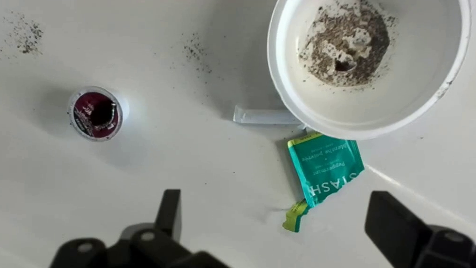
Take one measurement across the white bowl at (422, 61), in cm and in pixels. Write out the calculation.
Real span ~ 14.9 cm
Opposite edges: (269, 69), (458, 69)
Span in pixels = 458 - 269 = 189 px
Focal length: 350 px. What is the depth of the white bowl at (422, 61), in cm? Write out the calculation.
Distance = focal length * real span / span in pixels = 350 * 14.9 / 189 = 27.6 cm
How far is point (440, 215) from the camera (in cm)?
36.5
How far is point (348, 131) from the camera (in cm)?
29.2
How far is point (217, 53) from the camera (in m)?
0.330
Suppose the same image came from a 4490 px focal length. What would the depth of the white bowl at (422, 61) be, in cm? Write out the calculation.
Distance = focal length * real span / span in pixels = 4490 * 14.9 / 189 = 354.0 cm
